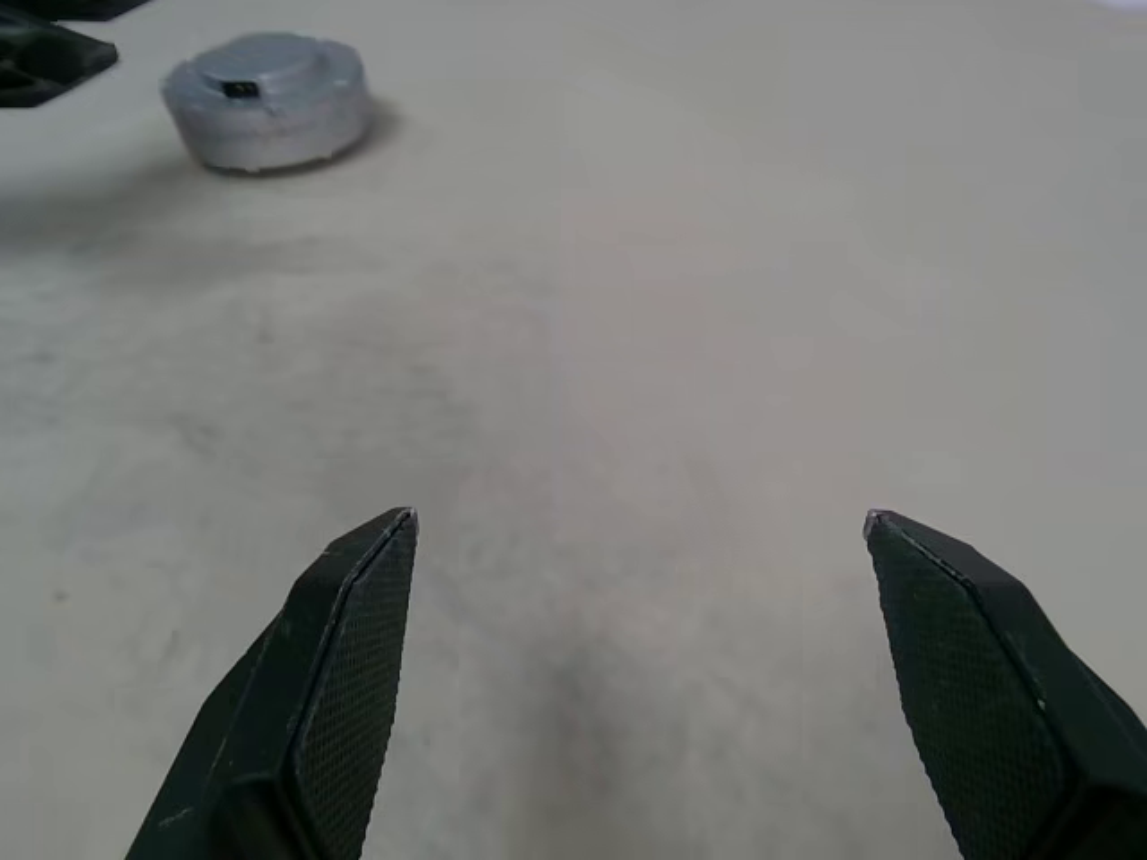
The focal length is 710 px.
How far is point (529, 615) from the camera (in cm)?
16.6
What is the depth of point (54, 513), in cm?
19.0
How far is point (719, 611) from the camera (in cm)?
16.6
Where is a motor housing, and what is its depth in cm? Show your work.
Position in the image: (271, 99)
Edge pixels: (174, 121), (365, 81)
Apparent size = sqrt((365 - 174)^2 + (121 - 81)^2) = 195 px
True size: about 8.4 cm
Distance = focal length * true size / apparent size = 710 * 8.4 / 195 = 30.6 cm
